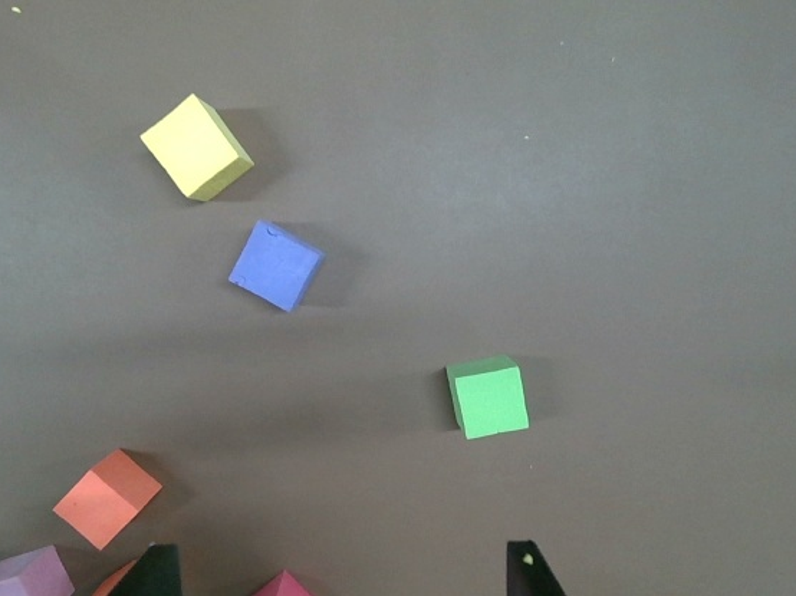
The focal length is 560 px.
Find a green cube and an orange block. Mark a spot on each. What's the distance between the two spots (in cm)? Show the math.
Green cube: pixel (487, 394), depth ~ 50.5 cm
Orange block: pixel (114, 491), depth ~ 52.4 cm
Difference in the image plane ~ 36.2 cm
Depth difference = 52.4 - 50.5 = 1.9 cm
Straight-line distance = sqrt(difference in the image plane**2 + depth difference**2) = sqrt(36.2**2 + 1.9**2) = 36.2 cm
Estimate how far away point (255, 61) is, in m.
0.511
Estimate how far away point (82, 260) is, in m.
0.547
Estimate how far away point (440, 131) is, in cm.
51.9
